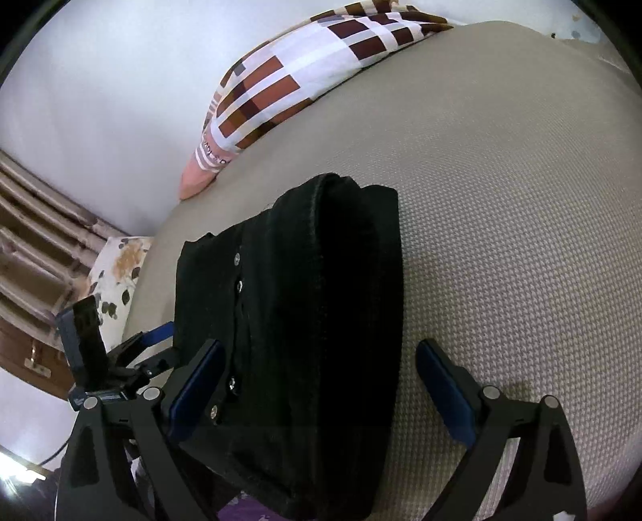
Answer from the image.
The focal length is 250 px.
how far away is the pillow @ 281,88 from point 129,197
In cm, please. 92.9 cm
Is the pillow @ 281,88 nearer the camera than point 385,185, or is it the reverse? point 385,185
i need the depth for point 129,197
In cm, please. 81.2 cm
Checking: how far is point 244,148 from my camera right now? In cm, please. 41.4 cm
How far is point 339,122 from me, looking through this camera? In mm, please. 258 mm
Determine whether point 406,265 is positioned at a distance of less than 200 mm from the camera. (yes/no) yes
